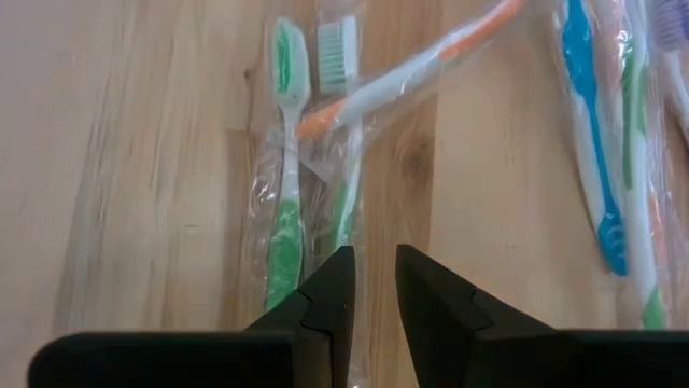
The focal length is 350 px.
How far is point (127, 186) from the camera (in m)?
0.124
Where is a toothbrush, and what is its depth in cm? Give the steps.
Pixel: (469, 36)
Endpoints: (407, 60), (421, 83)
Apparent span = √((421 - 407)² + (83 - 60)²) = 27 px
Actual span ≈ 1.1 cm
Depth = focal length · actual span / apparent span = 350 · 1.1 / 27 = 14.3 cm
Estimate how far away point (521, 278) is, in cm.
14.3
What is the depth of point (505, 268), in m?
0.143
